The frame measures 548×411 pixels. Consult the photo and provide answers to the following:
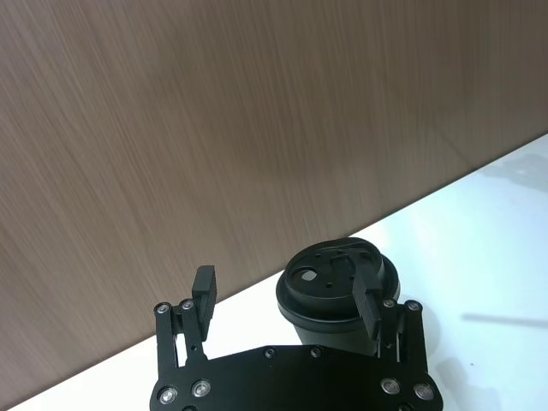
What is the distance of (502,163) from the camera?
1.787 ft

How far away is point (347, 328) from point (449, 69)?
420mm

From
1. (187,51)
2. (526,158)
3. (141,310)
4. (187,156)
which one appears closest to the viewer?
(187,51)

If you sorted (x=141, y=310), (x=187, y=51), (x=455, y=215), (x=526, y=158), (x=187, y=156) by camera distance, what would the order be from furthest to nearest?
(x=526, y=158) → (x=455, y=215) → (x=141, y=310) → (x=187, y=156) → (x=187, y=51)

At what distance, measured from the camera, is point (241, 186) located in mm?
387

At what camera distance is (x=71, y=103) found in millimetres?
294

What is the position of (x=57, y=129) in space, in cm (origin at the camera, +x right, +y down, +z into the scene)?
(-19.1, -6.9, 29.6)

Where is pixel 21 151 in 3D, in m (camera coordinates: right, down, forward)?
(-0.218, -0.048, 0.289)

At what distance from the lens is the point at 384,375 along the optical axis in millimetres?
120

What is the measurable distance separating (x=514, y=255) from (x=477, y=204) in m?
0.121

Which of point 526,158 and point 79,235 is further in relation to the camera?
point 526,158

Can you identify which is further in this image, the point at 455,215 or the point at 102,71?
the point at 455,215

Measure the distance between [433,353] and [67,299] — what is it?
35.2cm

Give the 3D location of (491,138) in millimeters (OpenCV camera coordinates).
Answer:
(356, -113, 546)

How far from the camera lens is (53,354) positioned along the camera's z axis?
1.149ft

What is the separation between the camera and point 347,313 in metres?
0.209

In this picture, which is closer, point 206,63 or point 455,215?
point 206,63

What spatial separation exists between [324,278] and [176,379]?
0.132 metres

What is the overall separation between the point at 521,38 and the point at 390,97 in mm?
257

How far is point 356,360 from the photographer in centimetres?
12.6

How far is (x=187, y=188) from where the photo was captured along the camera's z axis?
14.22 inches

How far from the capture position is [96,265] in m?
0.344

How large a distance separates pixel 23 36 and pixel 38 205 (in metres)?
0.142
